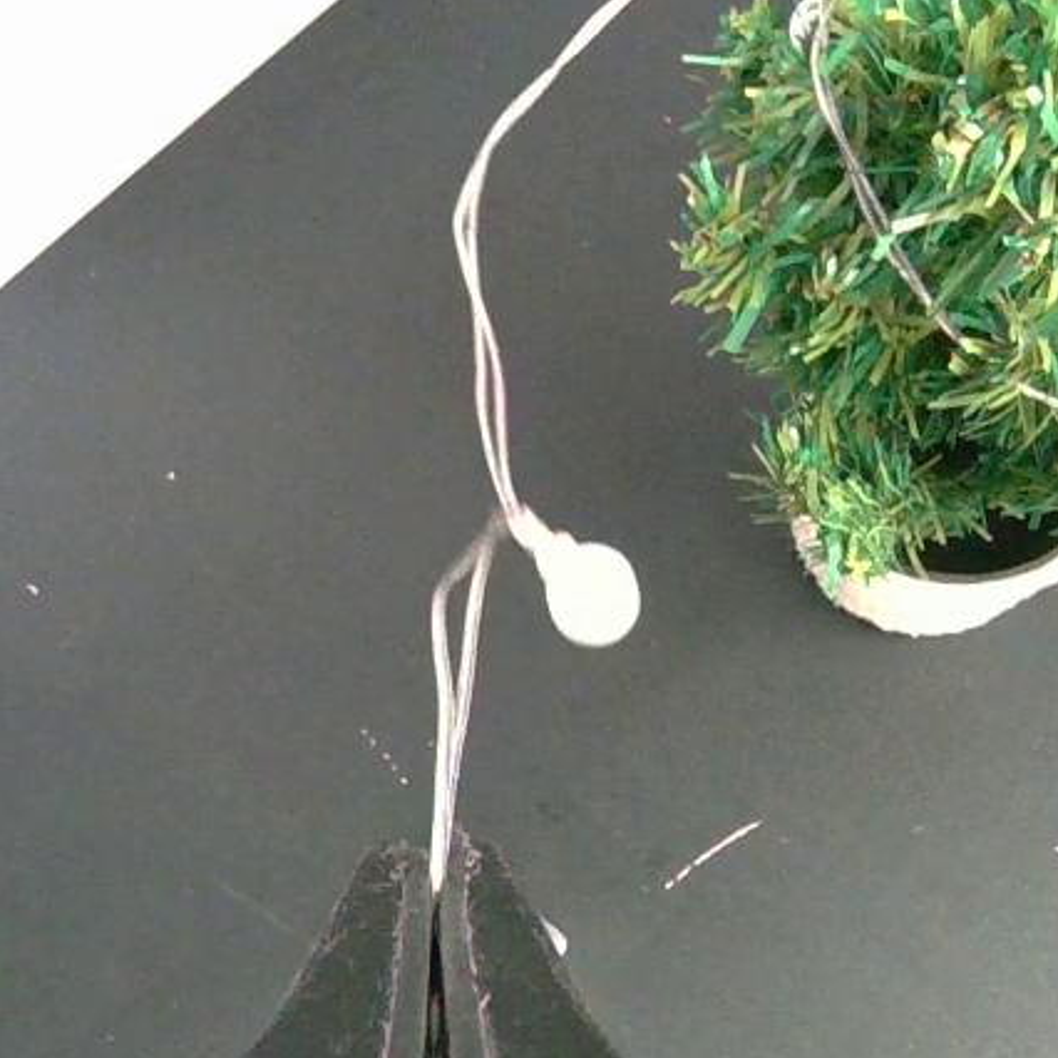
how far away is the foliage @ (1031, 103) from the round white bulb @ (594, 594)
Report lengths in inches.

10.5

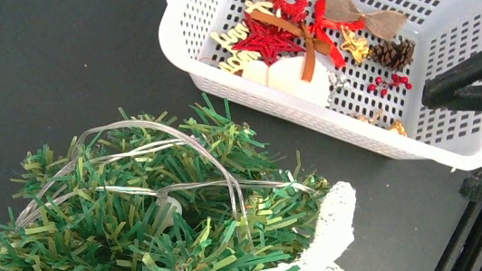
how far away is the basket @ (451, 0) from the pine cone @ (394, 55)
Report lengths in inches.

3.8

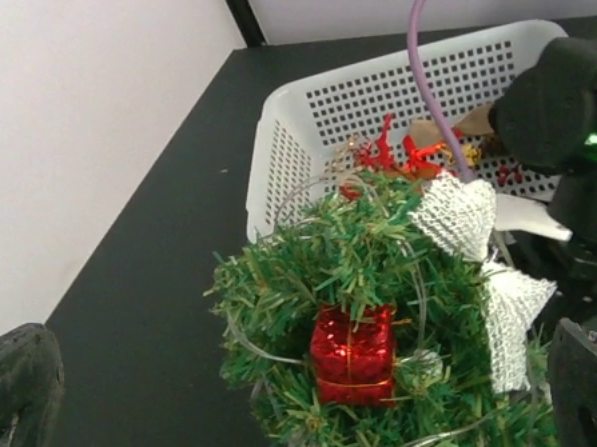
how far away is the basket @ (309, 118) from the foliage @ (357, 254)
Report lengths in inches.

18.3

